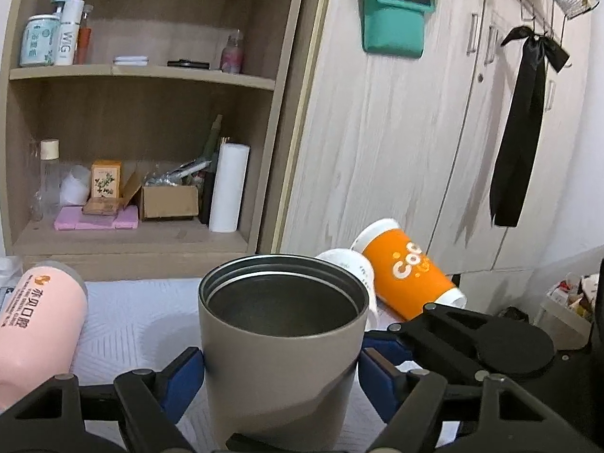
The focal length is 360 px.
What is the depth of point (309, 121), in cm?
56.1
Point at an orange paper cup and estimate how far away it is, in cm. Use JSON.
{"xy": [408, 281], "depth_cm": 37.1}
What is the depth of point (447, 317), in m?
0.178
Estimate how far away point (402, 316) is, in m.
0.386
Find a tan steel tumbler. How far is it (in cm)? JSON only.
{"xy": [280, 322], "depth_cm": 17.4}
